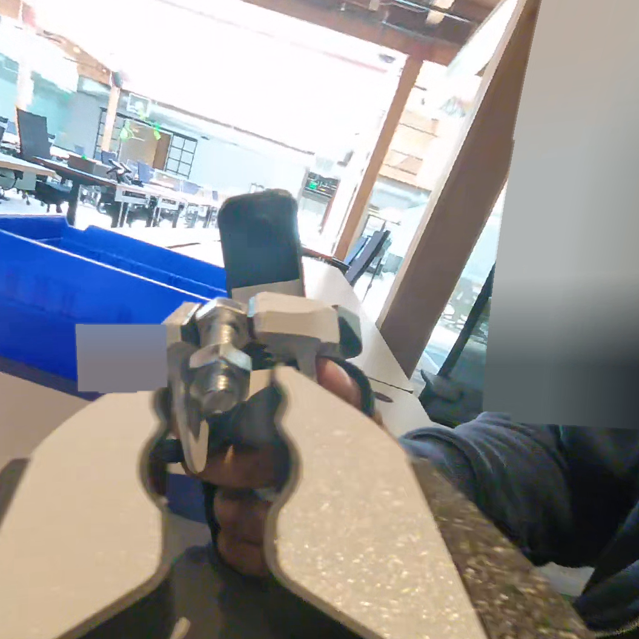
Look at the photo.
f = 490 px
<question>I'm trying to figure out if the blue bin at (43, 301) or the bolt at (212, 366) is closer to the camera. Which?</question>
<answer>the bolt</answer>
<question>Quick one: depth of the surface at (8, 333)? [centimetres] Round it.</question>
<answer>~36 cm</answer>
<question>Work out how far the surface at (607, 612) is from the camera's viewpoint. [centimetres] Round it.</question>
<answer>~29 cm</answer>
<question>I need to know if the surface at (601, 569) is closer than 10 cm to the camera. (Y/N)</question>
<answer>N</answer>
